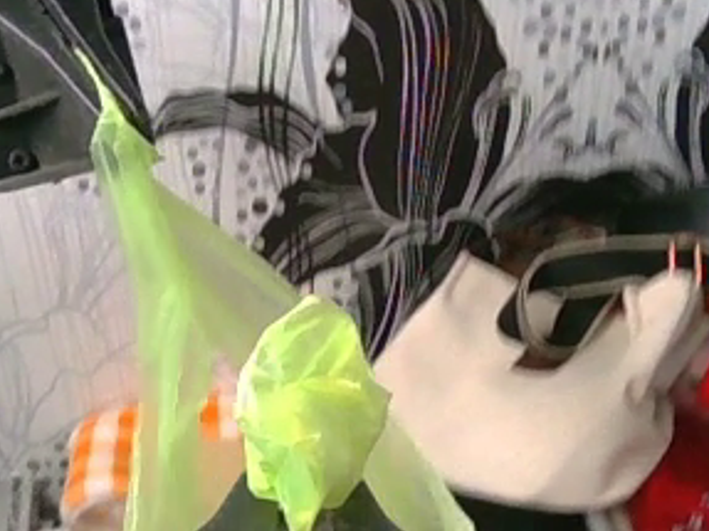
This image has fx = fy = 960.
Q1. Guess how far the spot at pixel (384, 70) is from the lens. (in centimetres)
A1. About 82.4 centimetres.

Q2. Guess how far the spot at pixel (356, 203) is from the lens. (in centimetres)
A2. About 88.1 centimetres.

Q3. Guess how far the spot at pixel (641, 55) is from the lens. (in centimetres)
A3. About 87.1 centimetres.

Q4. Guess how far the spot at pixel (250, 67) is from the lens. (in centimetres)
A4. About 79.6 centimetres.

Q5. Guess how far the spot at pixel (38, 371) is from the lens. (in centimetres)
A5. About 88.9 centimetres.

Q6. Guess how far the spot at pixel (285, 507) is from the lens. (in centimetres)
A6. About 10.9 centimetres.

